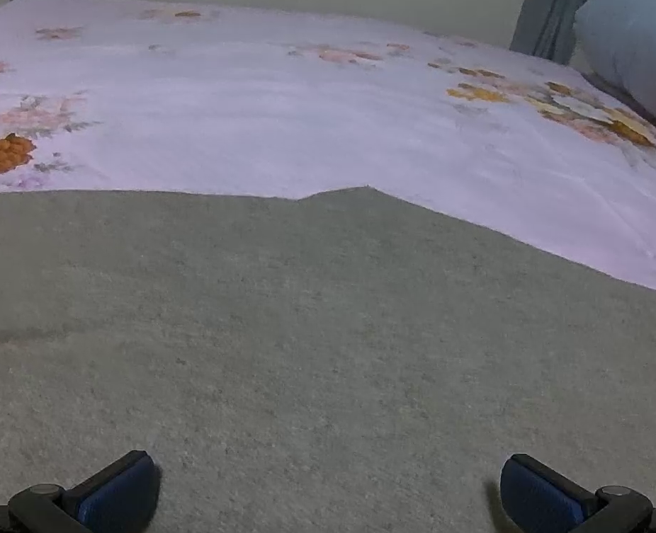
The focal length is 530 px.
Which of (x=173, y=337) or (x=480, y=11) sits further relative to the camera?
(x=480, y=11)

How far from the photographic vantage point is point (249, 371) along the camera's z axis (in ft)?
0.650

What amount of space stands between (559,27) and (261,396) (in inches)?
74.81

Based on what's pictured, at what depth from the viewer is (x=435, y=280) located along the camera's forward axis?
269 millimetres

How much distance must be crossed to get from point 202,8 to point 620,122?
3.025ft

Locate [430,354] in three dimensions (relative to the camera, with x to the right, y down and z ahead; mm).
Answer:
(44, 37, 225)

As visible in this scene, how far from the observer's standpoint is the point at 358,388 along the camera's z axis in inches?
7.91

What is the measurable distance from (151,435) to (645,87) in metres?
1.190

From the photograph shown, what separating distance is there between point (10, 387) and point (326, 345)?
127 millimetres

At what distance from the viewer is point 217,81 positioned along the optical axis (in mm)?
558

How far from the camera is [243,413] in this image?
0.181 m

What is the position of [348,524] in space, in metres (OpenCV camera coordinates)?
(0.006, 0.079, 0.151)

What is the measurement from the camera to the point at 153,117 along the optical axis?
445mm

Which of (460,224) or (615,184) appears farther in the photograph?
(615,184)

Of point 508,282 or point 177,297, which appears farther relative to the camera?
point 508,282

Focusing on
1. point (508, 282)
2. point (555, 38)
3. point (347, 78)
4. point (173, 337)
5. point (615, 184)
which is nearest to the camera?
point (173, 337)

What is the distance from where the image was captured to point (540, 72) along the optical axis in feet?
3.583

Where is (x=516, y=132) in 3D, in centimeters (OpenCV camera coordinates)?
(21.5, -15.9, 57.6)

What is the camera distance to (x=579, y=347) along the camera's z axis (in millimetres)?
254

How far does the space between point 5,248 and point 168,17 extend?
0.899 meters

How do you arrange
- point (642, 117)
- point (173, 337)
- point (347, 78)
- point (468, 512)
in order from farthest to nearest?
1. point (642, 117)
2. point (347, 78)
3. point (173, 337)
4. point (468, 512)

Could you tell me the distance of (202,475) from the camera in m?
0.157

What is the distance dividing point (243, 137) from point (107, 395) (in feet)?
0.953
